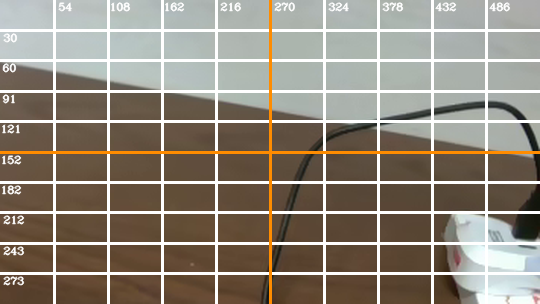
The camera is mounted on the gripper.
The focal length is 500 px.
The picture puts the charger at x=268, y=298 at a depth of 338 mm.
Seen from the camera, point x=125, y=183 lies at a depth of 452 mm.
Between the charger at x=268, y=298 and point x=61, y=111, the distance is 349 mm.
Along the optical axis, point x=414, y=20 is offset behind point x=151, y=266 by 206 mm.
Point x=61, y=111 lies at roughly 561 mm from the camera.
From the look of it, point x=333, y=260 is 387 mm from the camera.
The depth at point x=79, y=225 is 390 mm.
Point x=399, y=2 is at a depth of 559 mm.
